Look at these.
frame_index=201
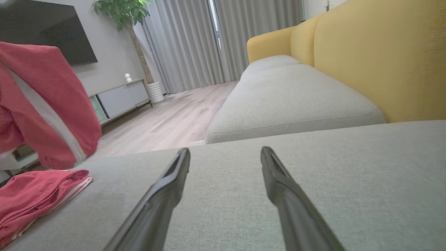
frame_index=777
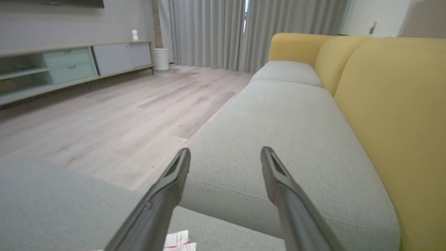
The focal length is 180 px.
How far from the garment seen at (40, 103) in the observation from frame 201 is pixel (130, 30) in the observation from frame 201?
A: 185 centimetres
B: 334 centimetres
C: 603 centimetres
B: 334 centimetres
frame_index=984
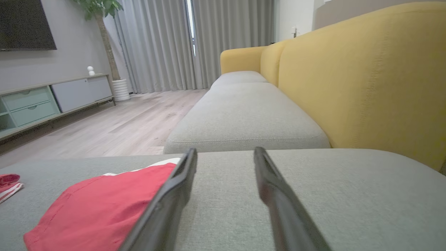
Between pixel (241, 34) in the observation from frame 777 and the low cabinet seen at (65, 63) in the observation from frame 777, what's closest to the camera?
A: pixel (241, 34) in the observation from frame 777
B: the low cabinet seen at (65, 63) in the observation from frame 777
B: the low cabinet seen at (65, 63) in the observation from frame 777
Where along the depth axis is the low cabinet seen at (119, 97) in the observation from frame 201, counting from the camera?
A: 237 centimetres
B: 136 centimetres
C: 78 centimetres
A: 237 centimetres
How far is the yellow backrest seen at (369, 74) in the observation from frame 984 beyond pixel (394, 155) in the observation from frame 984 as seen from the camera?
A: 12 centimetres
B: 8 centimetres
B: 8 centimetres
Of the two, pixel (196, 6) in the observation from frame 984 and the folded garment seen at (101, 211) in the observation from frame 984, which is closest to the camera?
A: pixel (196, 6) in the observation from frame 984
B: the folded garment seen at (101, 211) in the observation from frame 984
B: the folded garment seen at (101, 211) in the observation from frame 984
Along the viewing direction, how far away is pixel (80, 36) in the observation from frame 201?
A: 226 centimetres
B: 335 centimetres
A: 226 centimetres
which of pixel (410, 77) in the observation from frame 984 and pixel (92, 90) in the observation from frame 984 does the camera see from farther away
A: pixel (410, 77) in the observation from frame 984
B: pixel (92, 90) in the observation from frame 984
B: pixel (92, 90) in the observation from frame 984
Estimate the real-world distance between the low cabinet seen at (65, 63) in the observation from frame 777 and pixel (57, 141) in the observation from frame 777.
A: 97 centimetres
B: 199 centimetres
A: 97 centimetres
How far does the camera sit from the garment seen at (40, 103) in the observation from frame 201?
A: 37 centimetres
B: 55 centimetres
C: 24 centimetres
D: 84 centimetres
C: 24 centimetres
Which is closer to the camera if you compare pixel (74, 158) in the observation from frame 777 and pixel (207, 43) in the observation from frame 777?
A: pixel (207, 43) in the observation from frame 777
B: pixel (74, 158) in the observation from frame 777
B: pixel (74, 158) in the observation from frame 777
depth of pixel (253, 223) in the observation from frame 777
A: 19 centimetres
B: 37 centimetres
B: 37 centimetres
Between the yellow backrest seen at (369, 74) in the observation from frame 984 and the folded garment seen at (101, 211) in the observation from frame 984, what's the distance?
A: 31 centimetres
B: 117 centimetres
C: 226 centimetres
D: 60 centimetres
D: 60 centimetres
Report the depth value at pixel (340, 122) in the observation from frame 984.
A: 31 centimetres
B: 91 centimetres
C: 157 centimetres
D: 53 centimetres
D: 53 centimetres
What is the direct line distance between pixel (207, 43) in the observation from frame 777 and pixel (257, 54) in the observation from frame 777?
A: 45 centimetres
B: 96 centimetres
B: 96 centimetres
